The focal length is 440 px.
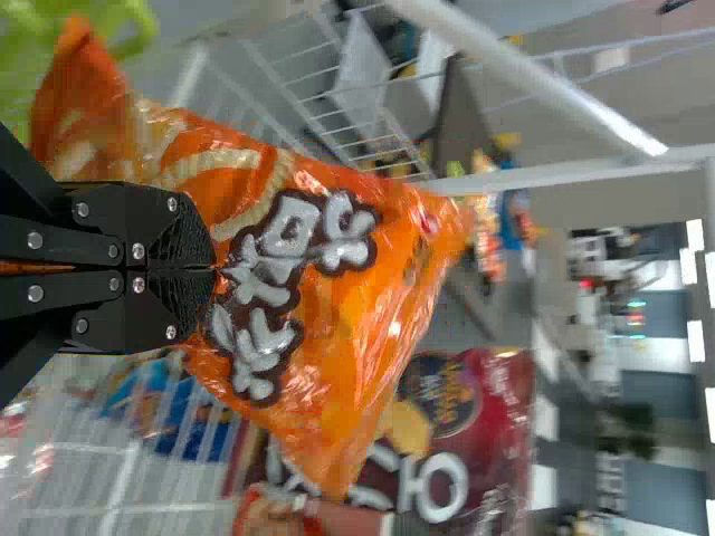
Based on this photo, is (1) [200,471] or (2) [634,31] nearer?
(1) [200,471]

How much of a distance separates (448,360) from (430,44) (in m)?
1.877

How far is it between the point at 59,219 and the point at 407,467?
29.4 centimetres

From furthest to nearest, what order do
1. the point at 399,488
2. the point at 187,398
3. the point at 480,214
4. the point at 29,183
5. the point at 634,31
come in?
the point at 634,31 > the point at 480,214 > the point at 187,398 > the point at 399,488 > the point at 29,183

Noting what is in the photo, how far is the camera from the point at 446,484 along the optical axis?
32.6cm

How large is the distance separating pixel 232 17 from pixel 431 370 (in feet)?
1.021

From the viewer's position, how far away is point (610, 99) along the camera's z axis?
1768 millimetres

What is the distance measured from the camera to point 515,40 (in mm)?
2094

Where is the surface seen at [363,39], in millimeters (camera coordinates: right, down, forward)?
(6, -1149, 2221)

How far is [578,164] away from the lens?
1.344 feet

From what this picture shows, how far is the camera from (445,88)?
1.374 m

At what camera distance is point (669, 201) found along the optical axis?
6.429 feet

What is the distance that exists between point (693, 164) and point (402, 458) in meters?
0.341

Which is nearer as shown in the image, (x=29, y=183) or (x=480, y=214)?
(x=29, y=183)

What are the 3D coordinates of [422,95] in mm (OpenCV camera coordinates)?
(263, -746, 1920)

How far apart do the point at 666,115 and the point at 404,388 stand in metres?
1.864

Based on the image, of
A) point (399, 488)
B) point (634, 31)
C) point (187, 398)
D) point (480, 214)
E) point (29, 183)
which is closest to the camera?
point (29, 183)

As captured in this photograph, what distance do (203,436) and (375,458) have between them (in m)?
0.163

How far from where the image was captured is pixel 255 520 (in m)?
0.354

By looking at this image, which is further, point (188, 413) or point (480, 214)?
point (480, 214)

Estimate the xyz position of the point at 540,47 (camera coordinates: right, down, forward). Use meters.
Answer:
(0.820, -1.010, 2.016)

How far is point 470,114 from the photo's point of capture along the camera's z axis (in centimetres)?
152.7

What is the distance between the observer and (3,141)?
95 millimetres
